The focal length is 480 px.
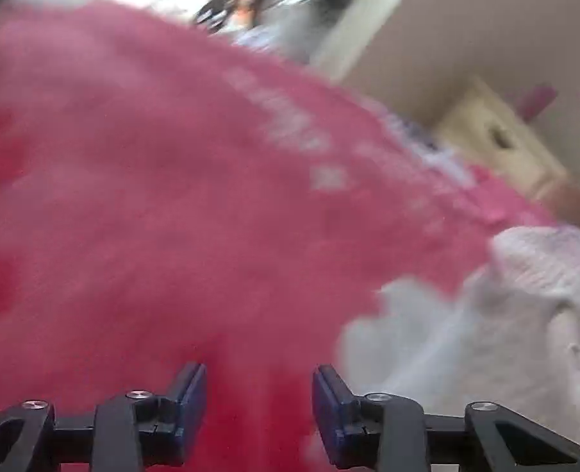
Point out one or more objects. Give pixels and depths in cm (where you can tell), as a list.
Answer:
- beige-and-white knitted fuzzy garment (541, 328)
- cream bedside cabinet (502, 149): 145.5 cm

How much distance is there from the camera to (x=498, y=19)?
1536 mm

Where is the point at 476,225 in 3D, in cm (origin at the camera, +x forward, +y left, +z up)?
(62.8, -25.7, 1.7)

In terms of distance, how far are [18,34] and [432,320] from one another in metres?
0.444

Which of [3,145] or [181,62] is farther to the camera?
[181,62]

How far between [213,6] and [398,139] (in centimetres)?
165.4

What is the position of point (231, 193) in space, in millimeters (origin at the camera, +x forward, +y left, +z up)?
(362, 45, 32)

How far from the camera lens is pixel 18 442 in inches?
2.88

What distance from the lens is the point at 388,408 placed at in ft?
0.328

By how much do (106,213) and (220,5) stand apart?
198.2 cm

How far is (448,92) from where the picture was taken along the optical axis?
1716 mm

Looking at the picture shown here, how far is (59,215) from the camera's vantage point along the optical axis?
9.93 inches

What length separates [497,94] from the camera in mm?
1672

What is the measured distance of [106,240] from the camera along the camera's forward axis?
0.261 m

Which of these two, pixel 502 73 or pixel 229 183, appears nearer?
pixel 229 183

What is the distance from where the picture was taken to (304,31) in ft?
5.899

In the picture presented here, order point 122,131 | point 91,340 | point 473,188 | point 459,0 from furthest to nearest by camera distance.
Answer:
point 459,0
point 473,188
point 122,131
point 91,340

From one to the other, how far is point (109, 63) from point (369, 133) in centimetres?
33.9
